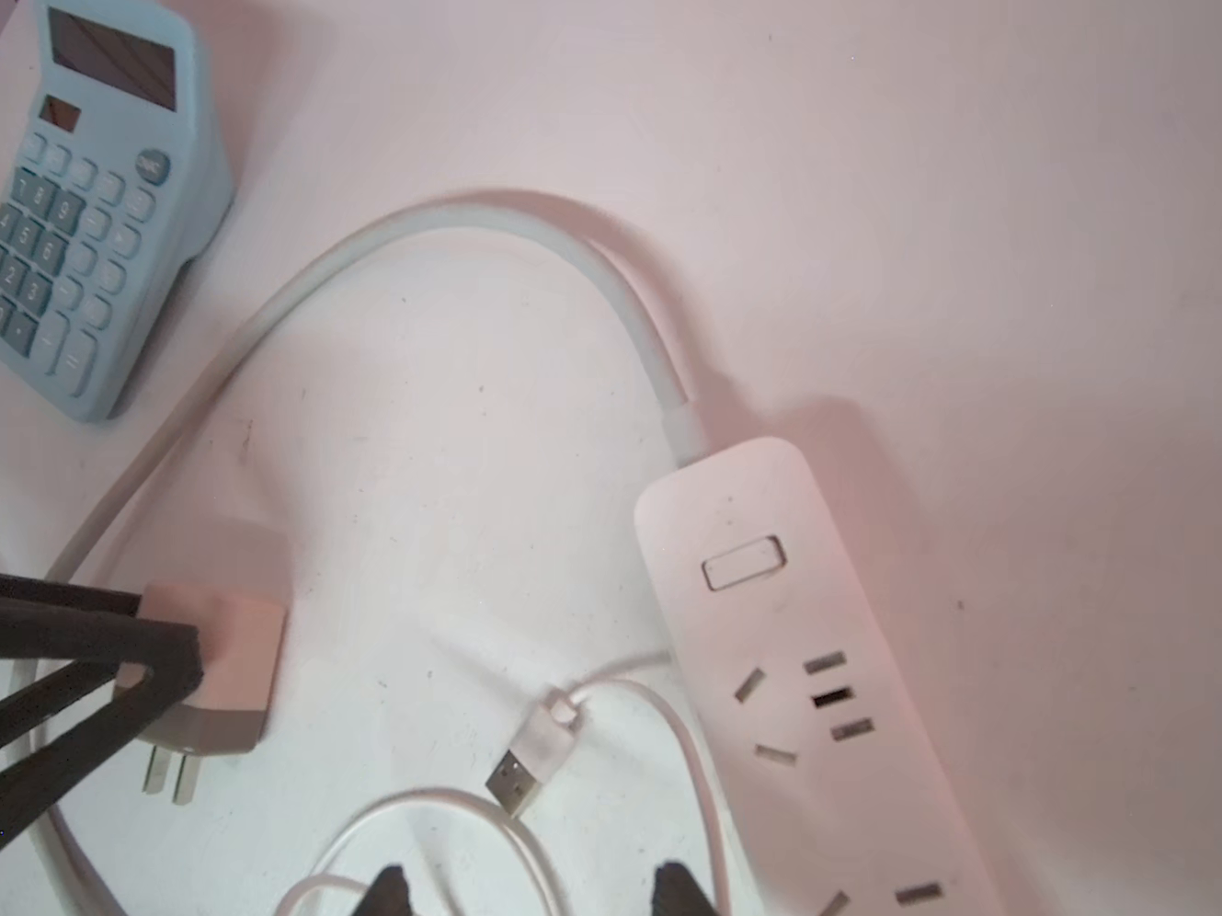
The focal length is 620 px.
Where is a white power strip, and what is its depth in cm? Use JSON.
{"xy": [812, 721], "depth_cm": 12.4}
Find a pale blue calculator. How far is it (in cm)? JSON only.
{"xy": [85, 216], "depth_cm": 24.6}
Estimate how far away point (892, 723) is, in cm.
12.0
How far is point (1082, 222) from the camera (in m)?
0.148
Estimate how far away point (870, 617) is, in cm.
12.7
